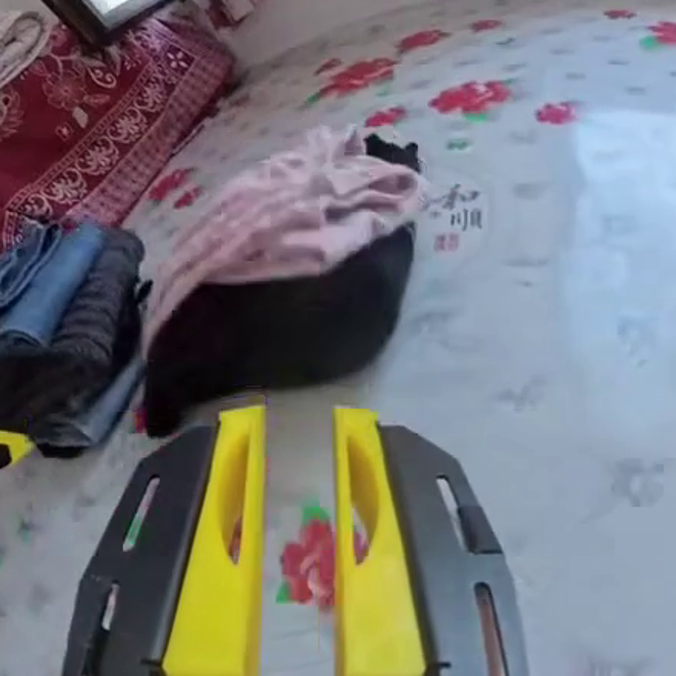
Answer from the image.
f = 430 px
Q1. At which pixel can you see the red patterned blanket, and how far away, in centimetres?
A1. column 54, row 131, 108.8 cm

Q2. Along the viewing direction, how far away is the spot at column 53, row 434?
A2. ~60.4 cm.

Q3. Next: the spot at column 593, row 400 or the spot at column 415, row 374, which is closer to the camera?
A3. The spot at column 593, row 400.

